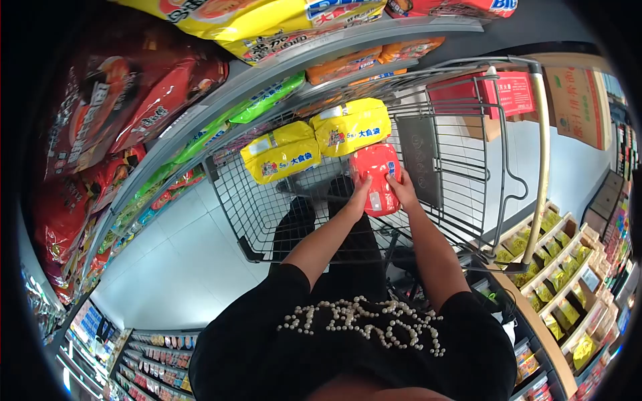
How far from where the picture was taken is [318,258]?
428 millimetres

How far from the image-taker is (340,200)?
0.828 m

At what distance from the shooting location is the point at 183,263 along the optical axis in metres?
1.612

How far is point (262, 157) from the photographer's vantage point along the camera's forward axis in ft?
1.820

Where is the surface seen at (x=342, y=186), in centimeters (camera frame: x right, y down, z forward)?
(4.4, -11.4, 80.2)

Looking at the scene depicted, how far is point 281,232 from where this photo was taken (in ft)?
2.521

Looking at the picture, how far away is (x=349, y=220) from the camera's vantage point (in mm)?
535

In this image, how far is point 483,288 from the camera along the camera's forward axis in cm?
122.3

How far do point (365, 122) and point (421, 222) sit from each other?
32.1cm

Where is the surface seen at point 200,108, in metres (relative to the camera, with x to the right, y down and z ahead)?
(-0.209, -0.171, 0.245)

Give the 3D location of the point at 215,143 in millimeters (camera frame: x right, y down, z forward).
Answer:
(-380, -235, 565)

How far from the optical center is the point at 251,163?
543mm

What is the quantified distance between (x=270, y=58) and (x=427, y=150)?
44.7 centimetres

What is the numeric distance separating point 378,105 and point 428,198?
0.316 meters

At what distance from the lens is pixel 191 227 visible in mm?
1408

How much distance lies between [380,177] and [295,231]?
0.360 m

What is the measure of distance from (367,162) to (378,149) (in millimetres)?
52

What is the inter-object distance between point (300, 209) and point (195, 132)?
55.9 centimetres
